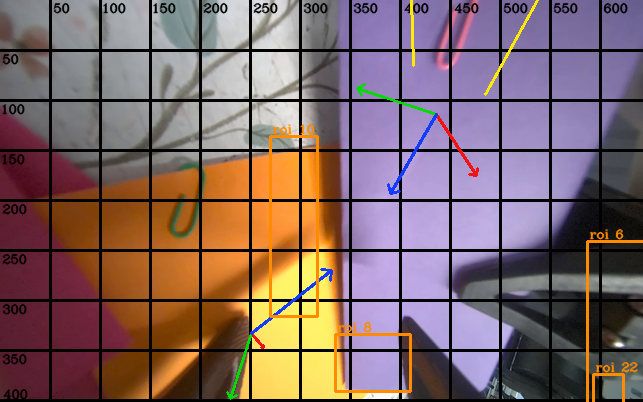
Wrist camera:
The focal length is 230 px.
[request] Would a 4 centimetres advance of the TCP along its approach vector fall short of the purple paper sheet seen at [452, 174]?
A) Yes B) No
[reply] B
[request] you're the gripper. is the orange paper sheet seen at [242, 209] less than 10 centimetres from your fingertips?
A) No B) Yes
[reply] B
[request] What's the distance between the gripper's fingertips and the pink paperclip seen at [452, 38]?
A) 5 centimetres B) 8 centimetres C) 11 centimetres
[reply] C
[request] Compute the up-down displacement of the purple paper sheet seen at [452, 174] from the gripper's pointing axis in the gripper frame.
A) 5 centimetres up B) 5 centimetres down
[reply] A
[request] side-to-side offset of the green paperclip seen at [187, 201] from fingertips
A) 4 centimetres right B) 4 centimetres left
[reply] B
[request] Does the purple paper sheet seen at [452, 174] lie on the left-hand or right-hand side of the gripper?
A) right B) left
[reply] A
